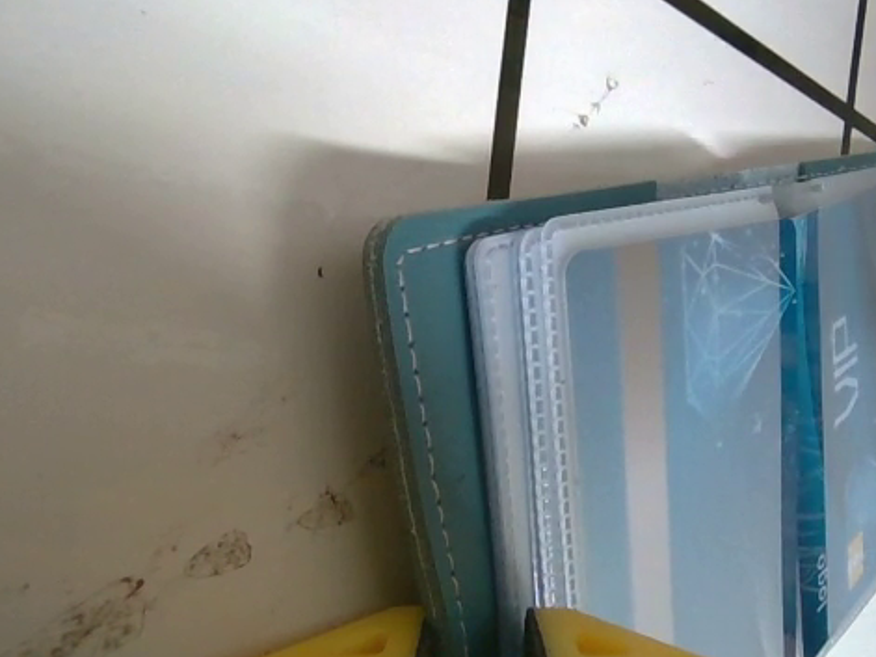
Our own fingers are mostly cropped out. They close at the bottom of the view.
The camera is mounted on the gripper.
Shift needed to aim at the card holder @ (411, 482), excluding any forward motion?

Shift 0.8cm to the left and 2.6cm up.

